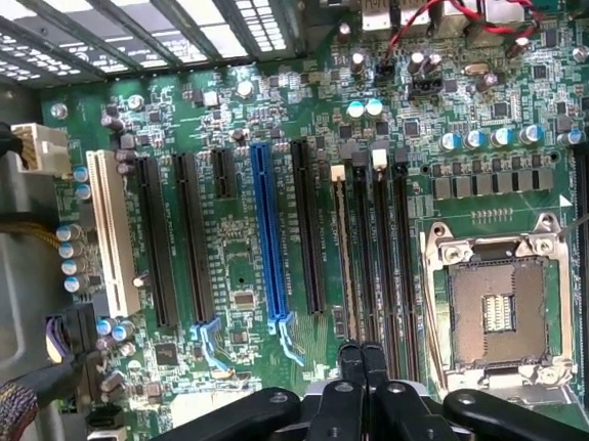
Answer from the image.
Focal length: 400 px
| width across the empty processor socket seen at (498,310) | 0.048 metres |
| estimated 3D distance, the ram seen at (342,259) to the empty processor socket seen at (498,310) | 0.087 metres |
